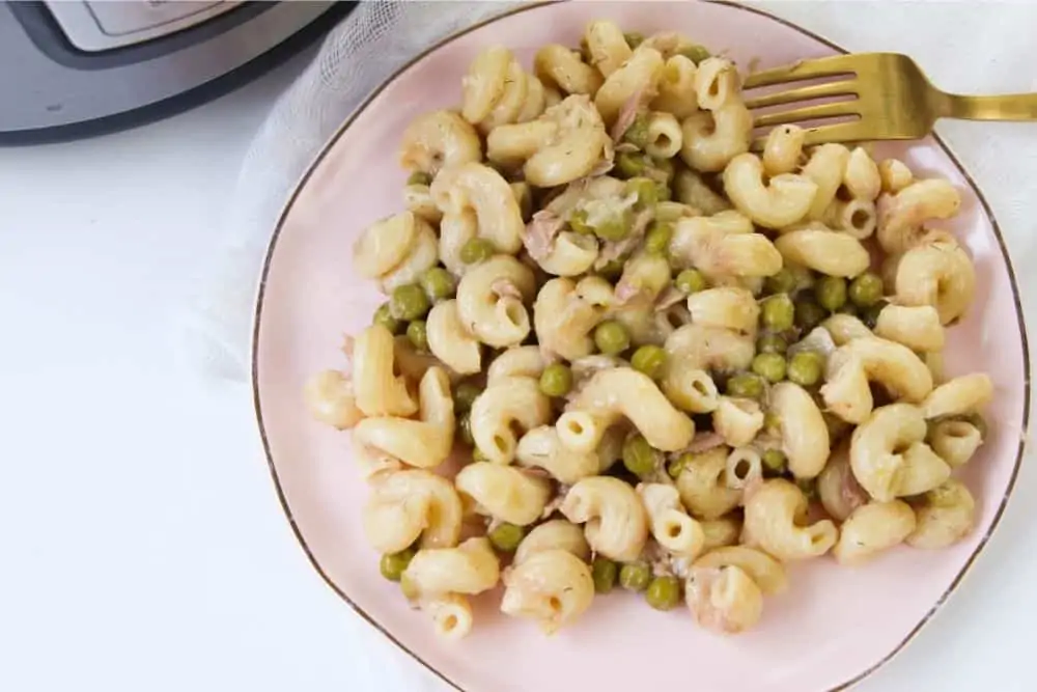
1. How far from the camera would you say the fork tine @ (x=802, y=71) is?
Along the camera's viewing axis, the fork tine @ (x=802, y=71) is 0.613 metres out.
